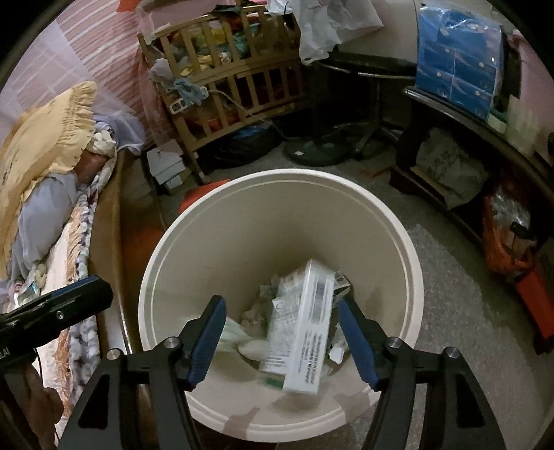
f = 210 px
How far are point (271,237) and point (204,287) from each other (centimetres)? About 11.9 centimetres apart.
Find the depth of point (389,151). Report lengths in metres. Its depth is about 0.946 metres.
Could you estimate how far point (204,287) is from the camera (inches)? It's 10.8 inches away.
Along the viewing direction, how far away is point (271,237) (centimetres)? I'd estimate 31.0 centimetres.
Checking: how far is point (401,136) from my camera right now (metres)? Estimated at 0.647 metres.
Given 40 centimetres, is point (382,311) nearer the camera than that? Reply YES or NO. YES
